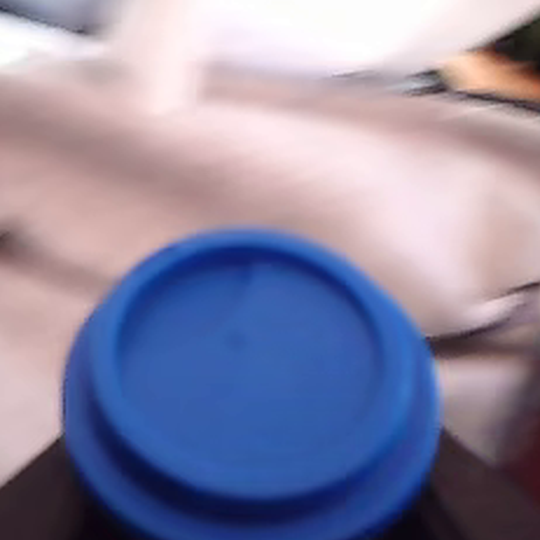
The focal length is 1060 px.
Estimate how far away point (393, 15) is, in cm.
36.6
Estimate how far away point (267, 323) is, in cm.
9.9
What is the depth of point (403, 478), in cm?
9.1
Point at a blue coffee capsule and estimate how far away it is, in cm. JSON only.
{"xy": [253, 382], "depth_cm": 9.5}
